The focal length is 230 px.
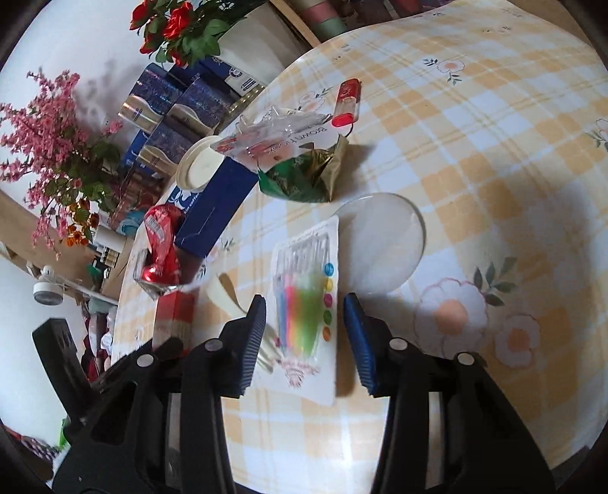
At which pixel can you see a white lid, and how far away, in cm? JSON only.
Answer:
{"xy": [200, 167], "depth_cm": 30.5}

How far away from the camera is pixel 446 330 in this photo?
0.091m

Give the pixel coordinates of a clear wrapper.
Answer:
(281, 140)

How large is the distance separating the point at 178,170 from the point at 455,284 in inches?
14.01

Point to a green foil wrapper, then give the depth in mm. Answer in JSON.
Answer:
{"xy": [304, 178], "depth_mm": 138}

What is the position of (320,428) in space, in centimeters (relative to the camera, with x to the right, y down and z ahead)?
(0.9, 10.5, 10.2)

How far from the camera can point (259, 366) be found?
145 millimetres

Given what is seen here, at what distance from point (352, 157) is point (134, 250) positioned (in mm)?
682

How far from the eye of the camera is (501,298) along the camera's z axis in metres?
0.079

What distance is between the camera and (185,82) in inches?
21.29

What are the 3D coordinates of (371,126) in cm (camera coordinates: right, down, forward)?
(5.8, -10.1, 17.9)

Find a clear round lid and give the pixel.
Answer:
(384,239)

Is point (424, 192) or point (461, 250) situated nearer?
point (461, 250)

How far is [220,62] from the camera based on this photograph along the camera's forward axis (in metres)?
0.515

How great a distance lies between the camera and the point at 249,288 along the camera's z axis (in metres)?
0.183

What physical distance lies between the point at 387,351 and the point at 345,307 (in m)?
0.042

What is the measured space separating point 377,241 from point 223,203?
17.2cm

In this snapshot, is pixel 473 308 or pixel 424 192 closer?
pixel 473 308

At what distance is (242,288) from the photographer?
0.618 ft

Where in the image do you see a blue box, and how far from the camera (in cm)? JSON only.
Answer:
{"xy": [213, 205], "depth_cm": 23.3}

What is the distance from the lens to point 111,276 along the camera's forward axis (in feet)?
3.558

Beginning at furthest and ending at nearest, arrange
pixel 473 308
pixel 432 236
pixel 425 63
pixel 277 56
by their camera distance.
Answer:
pixel 277 56, pixel 425 63, pixel 432 236, pixel 473 308
